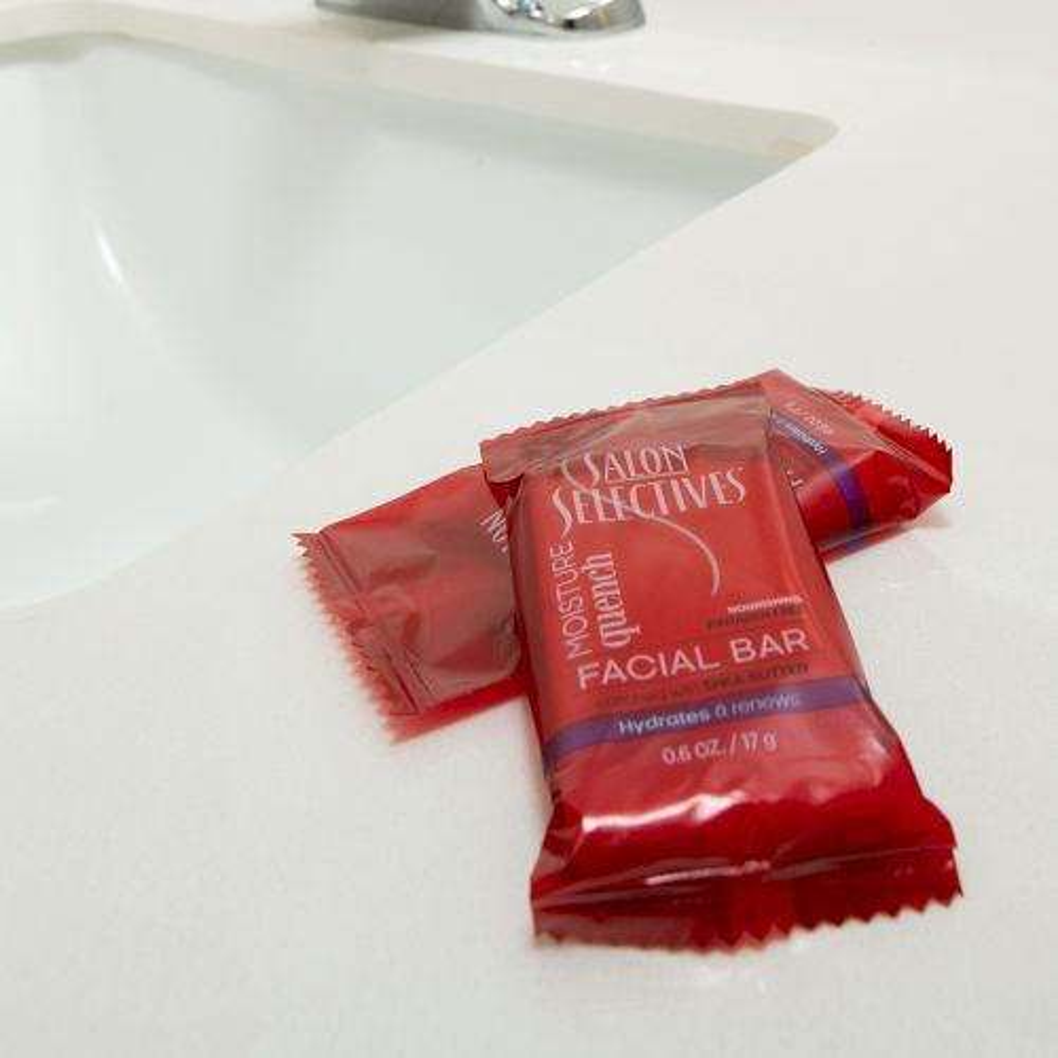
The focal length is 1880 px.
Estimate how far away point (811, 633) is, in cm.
25.1
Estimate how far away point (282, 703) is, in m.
0.269
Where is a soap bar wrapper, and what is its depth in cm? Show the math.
Location: (464, 574)
Edges: (337, 618), (927, 434)
Size in pixels = sqrt((927 - 337)^2 + (618 - 434)^2) = 618 px
Physical size ≈ 9.3 cm
Distance from the camera = focal length * physical size / size in pixels = 1880 * 9.3 / 618 = 28.3 cm
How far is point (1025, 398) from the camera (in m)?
0.319
